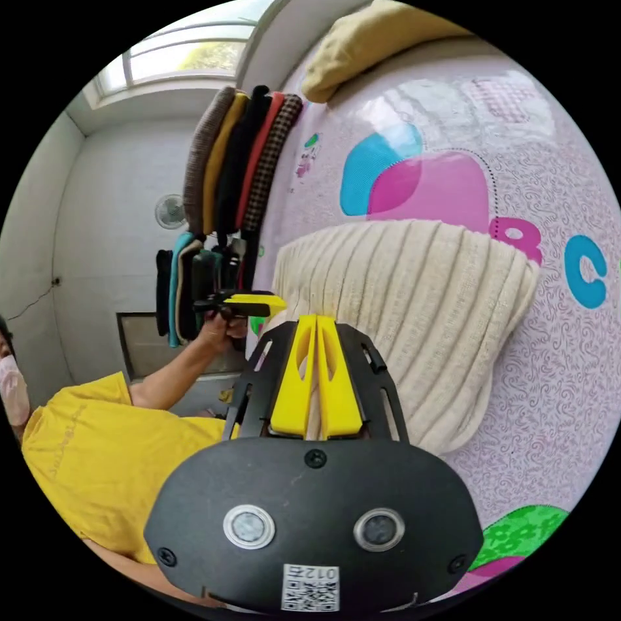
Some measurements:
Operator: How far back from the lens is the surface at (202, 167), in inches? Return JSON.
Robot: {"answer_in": 21.3}
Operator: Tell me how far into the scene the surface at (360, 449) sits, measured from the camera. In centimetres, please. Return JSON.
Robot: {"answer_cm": 4.4}
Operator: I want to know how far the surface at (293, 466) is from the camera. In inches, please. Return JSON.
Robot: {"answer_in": 1.6}
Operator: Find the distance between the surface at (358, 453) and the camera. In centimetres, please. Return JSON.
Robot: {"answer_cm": 4.3}
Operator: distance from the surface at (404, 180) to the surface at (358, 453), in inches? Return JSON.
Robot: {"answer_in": 10.3}
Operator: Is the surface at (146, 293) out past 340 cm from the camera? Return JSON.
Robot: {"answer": false}
